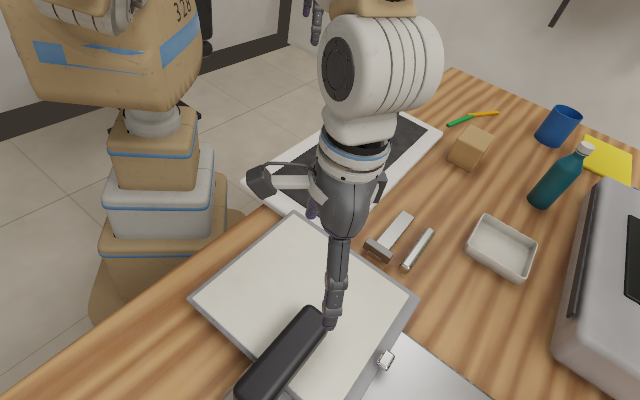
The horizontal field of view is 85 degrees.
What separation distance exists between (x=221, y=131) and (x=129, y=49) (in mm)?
1654

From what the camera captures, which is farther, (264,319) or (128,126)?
(128,126)

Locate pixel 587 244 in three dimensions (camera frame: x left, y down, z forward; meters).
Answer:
(-0.558, 0.093, 0.729)

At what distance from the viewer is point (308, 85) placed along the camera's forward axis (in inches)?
108.48

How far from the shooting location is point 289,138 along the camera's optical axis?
7.305 ft

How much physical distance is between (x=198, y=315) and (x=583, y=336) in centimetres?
62.0

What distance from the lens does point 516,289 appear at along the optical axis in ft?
2.34

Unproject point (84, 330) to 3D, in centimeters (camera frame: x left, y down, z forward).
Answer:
(82.9, 45.9, 123.0)

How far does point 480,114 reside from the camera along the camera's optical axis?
1.21 metres

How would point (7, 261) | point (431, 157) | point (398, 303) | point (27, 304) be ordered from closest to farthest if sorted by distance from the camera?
1. point (398, 303)
2. point (431, 157)
3. point (27, 304)
4. point (7, 261)

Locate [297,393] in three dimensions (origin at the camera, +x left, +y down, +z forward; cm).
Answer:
(3.1, 26.5, 47.9)

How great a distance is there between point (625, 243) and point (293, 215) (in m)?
0.70

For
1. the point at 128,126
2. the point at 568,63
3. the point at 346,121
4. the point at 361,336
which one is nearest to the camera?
the point at 346,121

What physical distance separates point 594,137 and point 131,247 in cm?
157.9

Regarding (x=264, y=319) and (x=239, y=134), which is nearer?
(x=264, y=319)

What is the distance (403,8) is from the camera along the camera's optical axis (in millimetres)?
220

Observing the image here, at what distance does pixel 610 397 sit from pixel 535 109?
3.515ft

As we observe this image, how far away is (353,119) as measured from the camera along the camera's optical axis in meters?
0.25

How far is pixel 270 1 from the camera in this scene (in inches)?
121.27

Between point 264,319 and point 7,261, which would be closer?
point 264,319

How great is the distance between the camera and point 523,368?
0.60 meters

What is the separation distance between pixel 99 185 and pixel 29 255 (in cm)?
43.0

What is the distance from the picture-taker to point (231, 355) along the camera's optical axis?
1.733ft
